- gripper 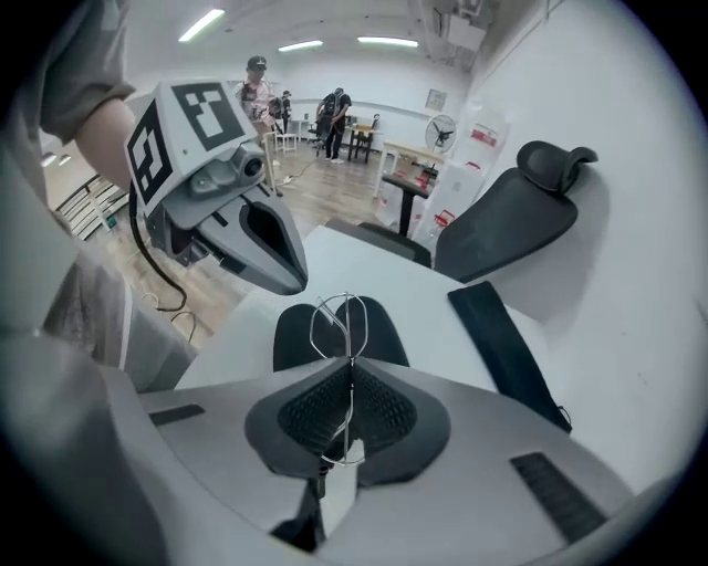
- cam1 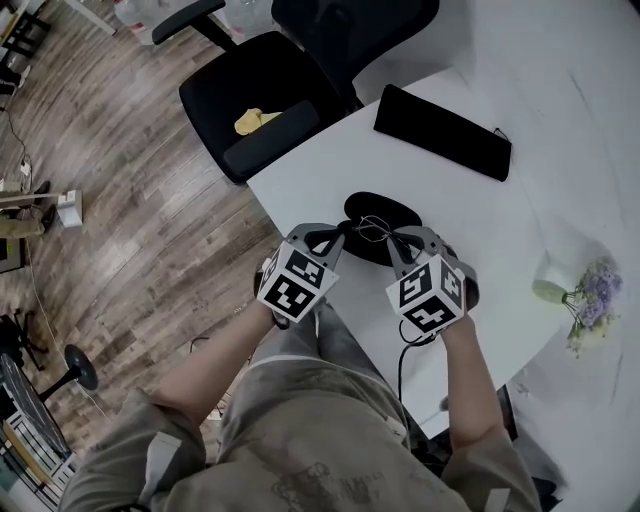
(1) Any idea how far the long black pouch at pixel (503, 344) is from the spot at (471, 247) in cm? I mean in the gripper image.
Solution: That's roughly 42.4 cm.
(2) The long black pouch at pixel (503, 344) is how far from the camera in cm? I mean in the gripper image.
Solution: The long black pouch at pixel (503, 344) sits about 22.2 cm away.
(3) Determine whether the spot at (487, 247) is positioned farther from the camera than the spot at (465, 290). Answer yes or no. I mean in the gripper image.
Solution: Yes
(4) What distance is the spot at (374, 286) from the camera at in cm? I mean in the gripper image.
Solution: That's 27.9 cm.
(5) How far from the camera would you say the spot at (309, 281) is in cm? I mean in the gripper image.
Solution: The depth is 26.4 cm.
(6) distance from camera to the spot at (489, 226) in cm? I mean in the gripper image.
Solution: 48.3 cm, roughly.
